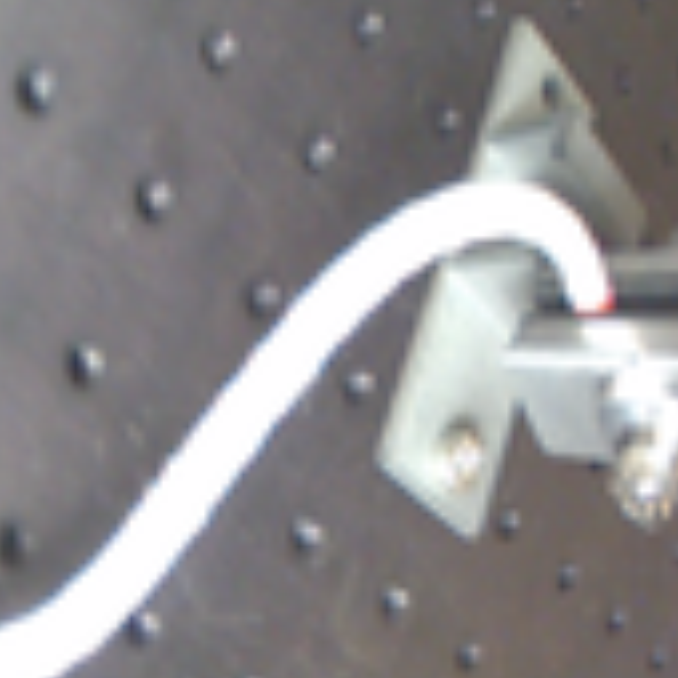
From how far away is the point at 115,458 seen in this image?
13.6cm

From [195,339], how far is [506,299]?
0.07 meters

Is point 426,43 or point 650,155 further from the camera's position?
point 650,155

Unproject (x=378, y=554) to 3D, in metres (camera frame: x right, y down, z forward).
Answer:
(0.008, 0.033, 0.166)

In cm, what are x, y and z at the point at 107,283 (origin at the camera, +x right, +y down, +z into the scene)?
(-3.8, -0.7, 13.6)

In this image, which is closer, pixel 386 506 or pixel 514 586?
pixel 386 506

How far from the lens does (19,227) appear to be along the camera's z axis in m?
0.13

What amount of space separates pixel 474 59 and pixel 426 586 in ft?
0.29

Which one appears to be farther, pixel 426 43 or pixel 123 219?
pixel 426 43

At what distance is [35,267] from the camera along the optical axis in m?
0.13

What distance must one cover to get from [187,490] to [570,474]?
0.11 meters

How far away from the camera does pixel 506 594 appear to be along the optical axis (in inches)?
7.38

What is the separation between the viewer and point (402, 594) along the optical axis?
0.559ft

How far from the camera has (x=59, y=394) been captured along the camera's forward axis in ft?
0.43

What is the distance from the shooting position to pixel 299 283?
15.7 centimetres

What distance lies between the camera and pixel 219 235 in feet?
0.48

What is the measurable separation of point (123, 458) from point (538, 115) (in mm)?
105
